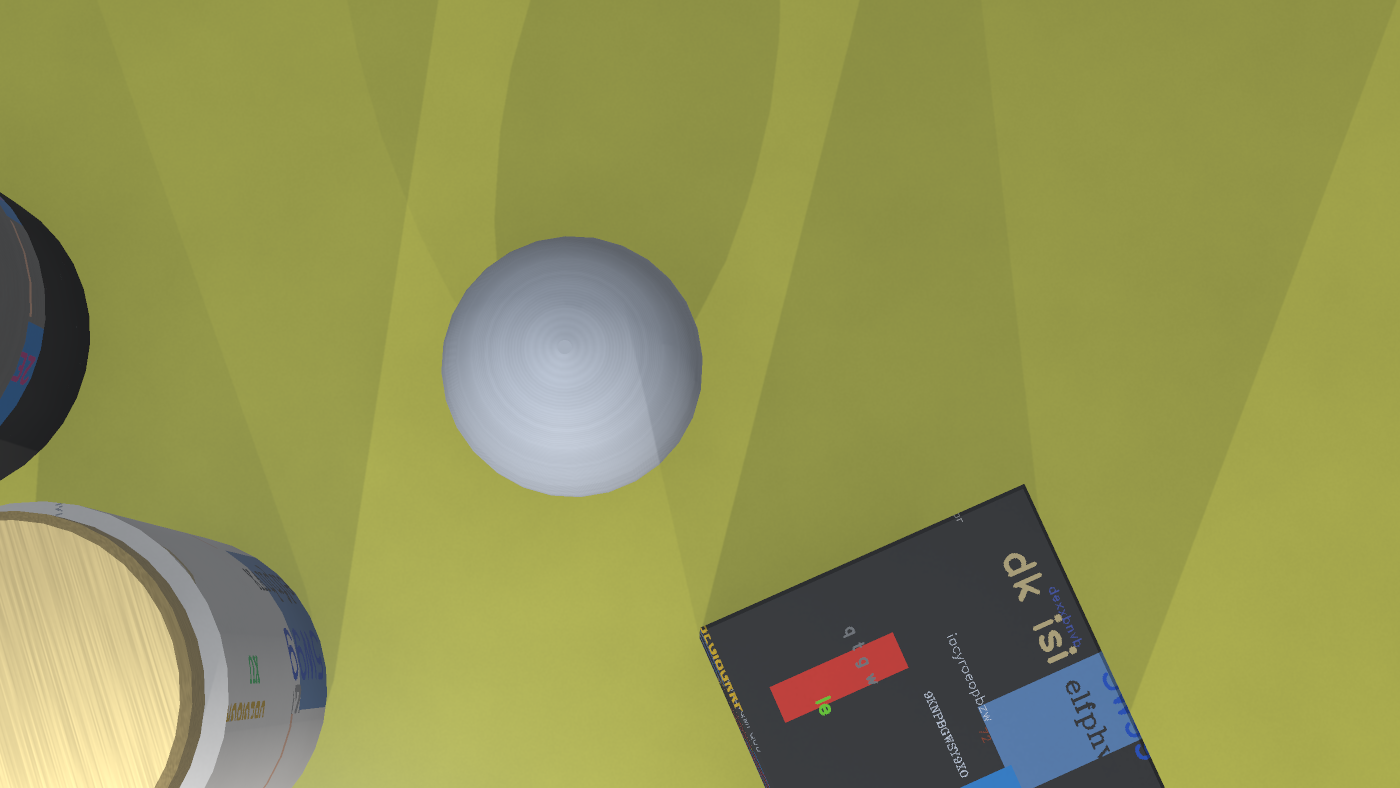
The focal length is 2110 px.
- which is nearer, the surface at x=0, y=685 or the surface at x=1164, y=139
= surface at x=0, y=685
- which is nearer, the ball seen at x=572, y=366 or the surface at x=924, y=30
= ball seen at x=572, y=366
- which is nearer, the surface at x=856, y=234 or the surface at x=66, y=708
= surface at x=66, y=708
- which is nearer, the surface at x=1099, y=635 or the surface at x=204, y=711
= surface at x=204, y=711
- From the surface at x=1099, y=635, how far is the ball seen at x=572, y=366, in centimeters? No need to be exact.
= 17
